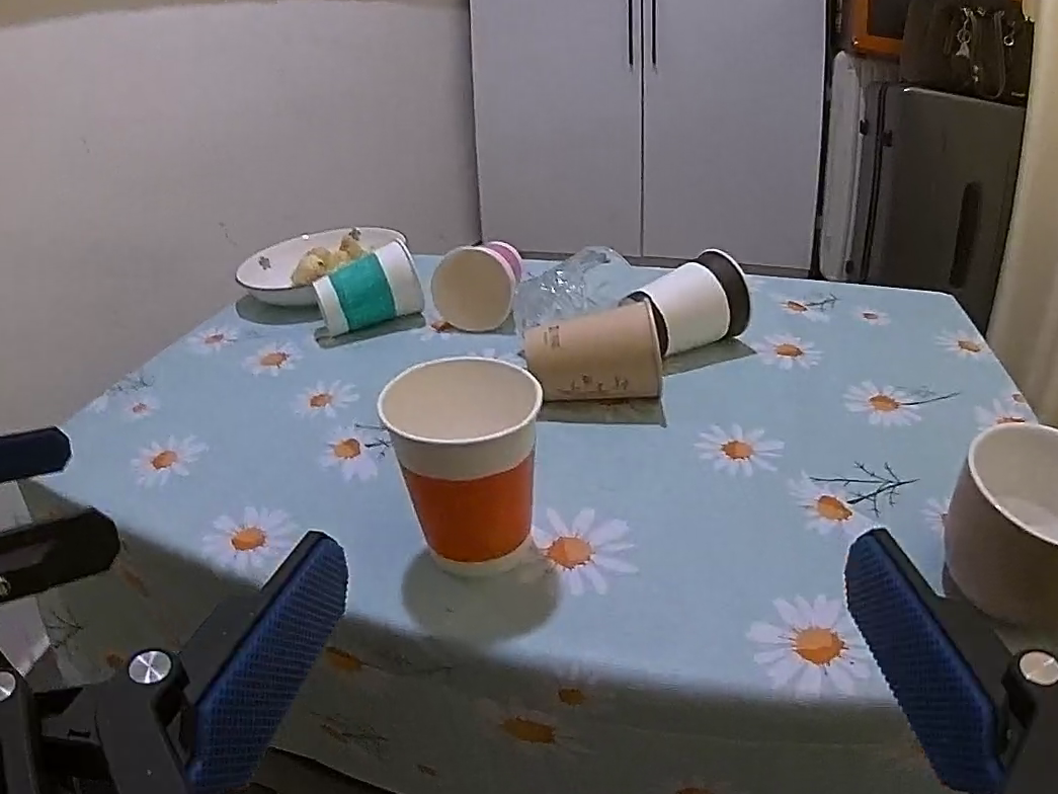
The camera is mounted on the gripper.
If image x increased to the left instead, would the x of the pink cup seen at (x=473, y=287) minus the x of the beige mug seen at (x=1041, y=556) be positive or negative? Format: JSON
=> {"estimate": "positive"}
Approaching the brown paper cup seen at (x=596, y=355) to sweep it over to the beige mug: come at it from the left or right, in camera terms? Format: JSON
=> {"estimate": "left"}
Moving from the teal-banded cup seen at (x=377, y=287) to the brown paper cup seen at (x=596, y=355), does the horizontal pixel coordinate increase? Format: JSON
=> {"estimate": "yes"}
